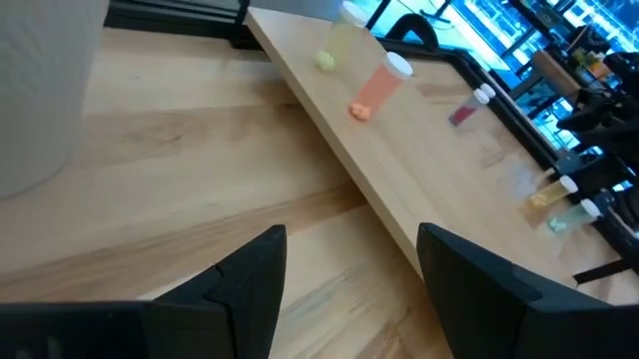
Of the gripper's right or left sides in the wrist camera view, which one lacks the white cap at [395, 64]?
left

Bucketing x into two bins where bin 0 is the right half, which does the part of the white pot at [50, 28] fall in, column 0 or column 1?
column 1

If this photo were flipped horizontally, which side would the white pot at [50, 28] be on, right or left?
right

